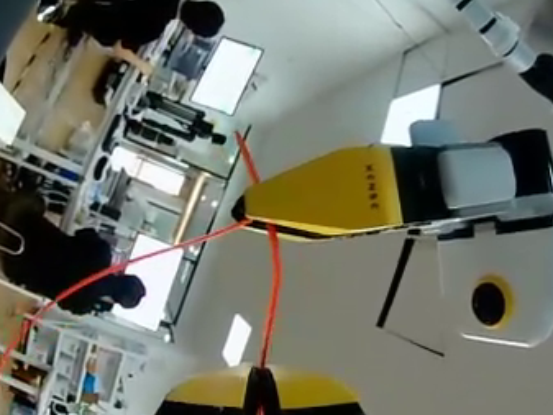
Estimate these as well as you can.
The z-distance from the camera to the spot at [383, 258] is 2.26 metres.
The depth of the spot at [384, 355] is 1.87 metres.
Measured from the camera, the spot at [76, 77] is 2.71 metres away.
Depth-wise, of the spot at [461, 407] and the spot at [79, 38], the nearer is the spot at [461, 407].
